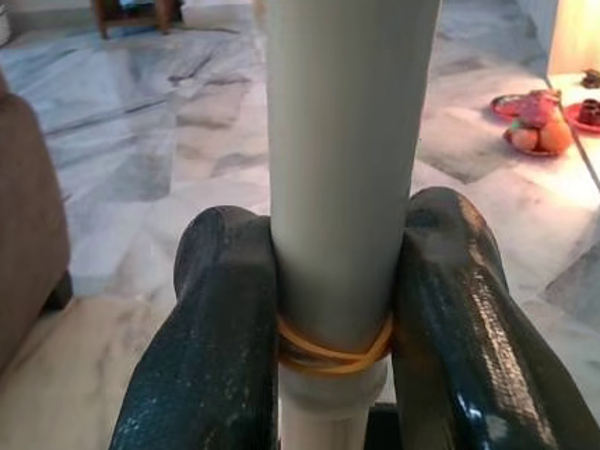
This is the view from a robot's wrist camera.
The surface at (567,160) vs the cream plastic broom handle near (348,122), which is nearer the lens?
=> I'd say the cream plastic broom handle near (348,122).
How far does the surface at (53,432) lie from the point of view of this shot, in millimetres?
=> The surface at (53,432) sits about 968 mm away.
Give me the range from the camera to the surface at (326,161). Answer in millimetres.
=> It's 73 mm away.
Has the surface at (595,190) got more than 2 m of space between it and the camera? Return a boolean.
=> False
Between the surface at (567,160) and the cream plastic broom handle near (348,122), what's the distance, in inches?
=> Around 60.9 in, point to point.
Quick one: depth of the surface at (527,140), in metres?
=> 1.460 m.
